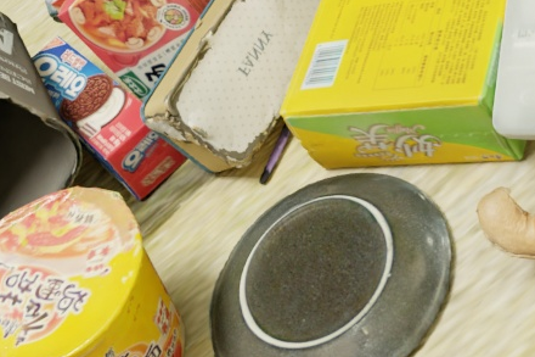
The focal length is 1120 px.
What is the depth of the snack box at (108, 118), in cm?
95.9
